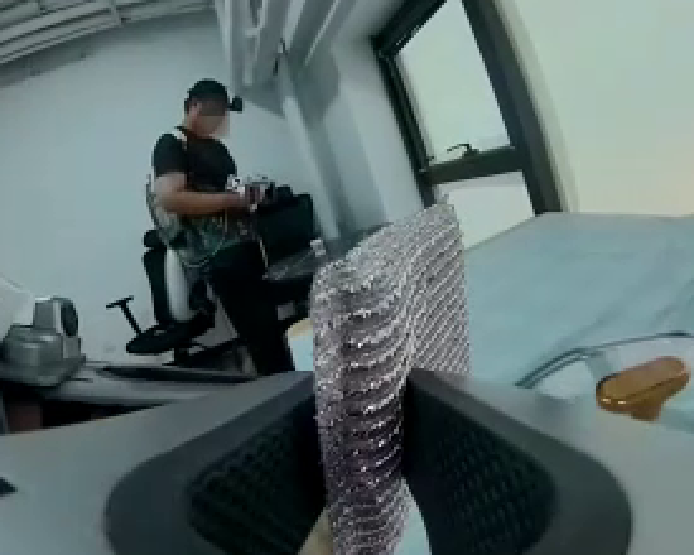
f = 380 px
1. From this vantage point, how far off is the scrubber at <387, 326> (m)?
Maybe 0.088 metres.
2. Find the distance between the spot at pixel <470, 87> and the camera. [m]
Around 1.501 metres.
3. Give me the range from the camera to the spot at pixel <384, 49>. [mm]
Roughly 1899 millimetres from the viewpoint.
